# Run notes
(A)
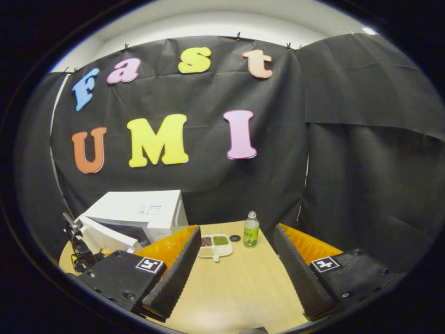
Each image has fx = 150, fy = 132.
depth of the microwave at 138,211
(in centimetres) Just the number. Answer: 47.0
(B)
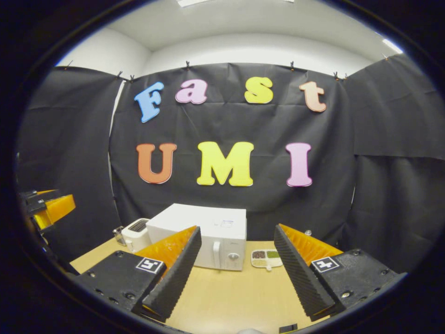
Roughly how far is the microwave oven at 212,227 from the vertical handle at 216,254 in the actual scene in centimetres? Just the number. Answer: 12.6
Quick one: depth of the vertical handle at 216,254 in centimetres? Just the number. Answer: 47.2
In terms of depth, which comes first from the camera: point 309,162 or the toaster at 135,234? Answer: toaster at 135,234
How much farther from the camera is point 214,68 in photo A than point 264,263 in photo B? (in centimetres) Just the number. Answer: 15.4
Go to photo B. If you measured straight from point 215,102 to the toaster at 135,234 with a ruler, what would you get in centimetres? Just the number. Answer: 97.8
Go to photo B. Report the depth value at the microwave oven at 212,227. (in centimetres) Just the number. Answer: 54.4
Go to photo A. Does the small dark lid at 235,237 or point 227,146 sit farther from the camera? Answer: point 227,146
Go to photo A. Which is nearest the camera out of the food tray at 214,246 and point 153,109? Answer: food tray at 214,246
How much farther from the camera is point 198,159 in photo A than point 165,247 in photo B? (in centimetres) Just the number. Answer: 71.1
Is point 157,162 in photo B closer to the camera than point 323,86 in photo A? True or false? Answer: False.
